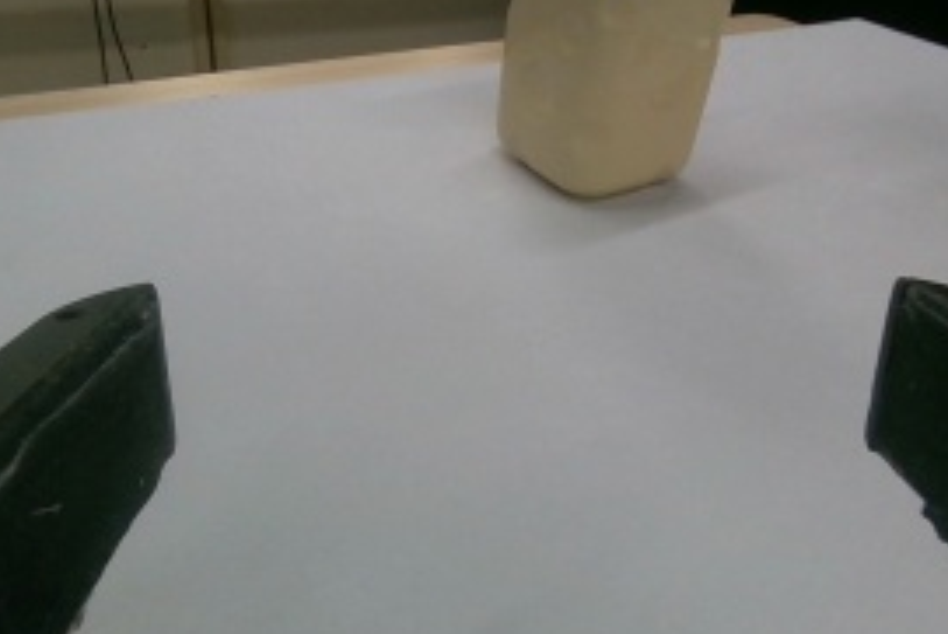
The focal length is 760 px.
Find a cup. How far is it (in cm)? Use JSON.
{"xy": [613, 61], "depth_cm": 32.2}
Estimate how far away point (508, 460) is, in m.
0.227
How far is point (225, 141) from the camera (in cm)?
39.4
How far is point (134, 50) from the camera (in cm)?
140.6
